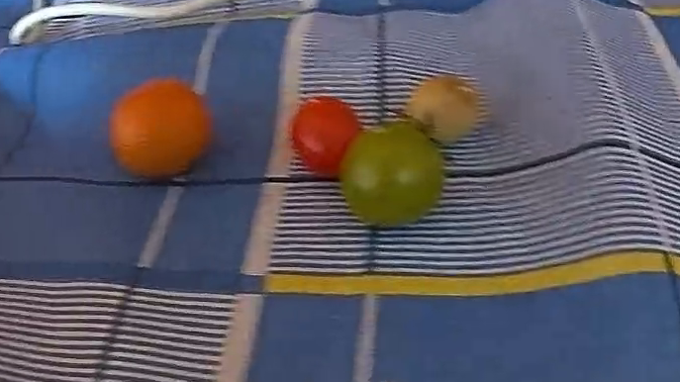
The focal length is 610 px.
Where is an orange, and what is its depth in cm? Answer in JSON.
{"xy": [157, 122], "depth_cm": 21.5}
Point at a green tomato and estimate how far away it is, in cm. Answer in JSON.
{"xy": [394, 170], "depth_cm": 18.0}
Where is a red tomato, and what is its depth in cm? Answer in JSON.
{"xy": [328, 126], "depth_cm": 20.5}
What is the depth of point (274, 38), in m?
0.26
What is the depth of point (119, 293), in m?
0.20
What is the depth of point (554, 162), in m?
0.19
